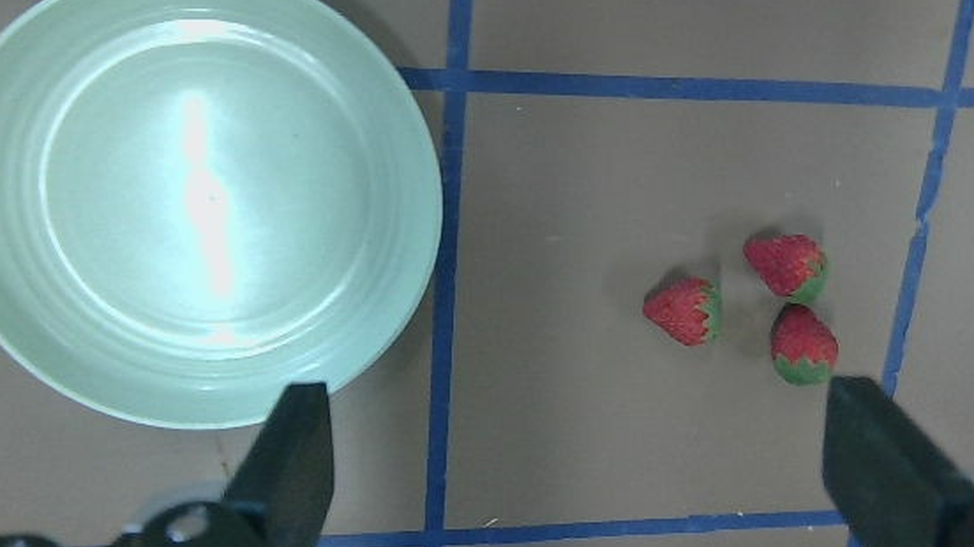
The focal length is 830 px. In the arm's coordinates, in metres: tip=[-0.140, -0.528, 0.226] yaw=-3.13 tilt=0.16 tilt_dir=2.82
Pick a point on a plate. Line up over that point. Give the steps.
Plate: pixel (191, 177)
Going straight down, the gripper lands at: (477, 162)
Gap right in the picture ~ -0.124 m
Gap up in the picture ~ -0.001 m
Picture right, in the arm's axes = (cos(yaw), sin(yaw)) = (cos(-3.13), sin(-3.13)) = (-1.000, -0.012)
Picture up, in the arm's axes = (-sin(yaw), cos(yaw)) = (0.012, -1.000)
Move = gap right * picture right + gap up * picture up = -0.124 * (-1.000, -0.012) + (-0.001) * (0.012, -1.000) = (0.124, 0.002) m
Goal = tip + move = (-0.140, -0.528) + (0.124, 0.002) = (-0.016, -0.526) m
Distance to move = sqrt(0.124**2 + 0.002**2) = 0.124 m
Lined up already (within 0.02 m)? 0.124 >= 0.02, so no
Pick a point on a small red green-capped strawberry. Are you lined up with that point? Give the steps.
Small red green-capped strawberry: pixel (685, 309)
Going straight down, the gripper lands at: (477, 162)
Gap right in the picture ~ 0.093 m
Gap up in the picture ~ -0.070 m
Picture right, in the arm's axes = (cos(yaw), sin(yaw)) = (cos(-3.13), sin(-3.13)) = (-1.000, -0.012)
Picture up, in the arm's axes = (-sin(yaw), cos(yaw)) = (0.012, -1.000)
Move = gap right * picture right + gap up * picture up = 0.093 * (-1.000, -0.012) + (-0.070) * (0.012, -1.000) = (-0.094, 0.069) m
Goal = tip + move = (-0.140, -0.528) + (-0.094, 0.069) = (-0.234, -0.459) m
Distance to move = sqrt((-0.094)**2 + 0.069**2) = 0.117 m
Lined up (within 0.02 m)? 0.117 >= 0.02, so no
